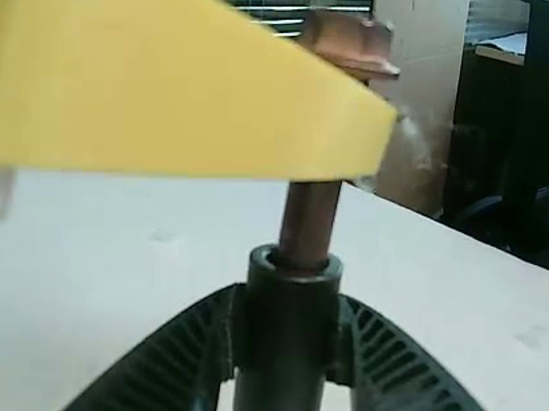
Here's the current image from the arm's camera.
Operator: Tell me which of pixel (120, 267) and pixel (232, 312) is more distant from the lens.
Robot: pixel (120, 267)
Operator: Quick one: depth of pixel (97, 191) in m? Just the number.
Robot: 0.492
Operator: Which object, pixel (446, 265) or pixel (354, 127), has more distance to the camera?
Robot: pixel (446, 265)
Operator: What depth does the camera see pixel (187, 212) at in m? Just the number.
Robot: 0.477
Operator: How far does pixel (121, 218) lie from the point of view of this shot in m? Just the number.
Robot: 0.457
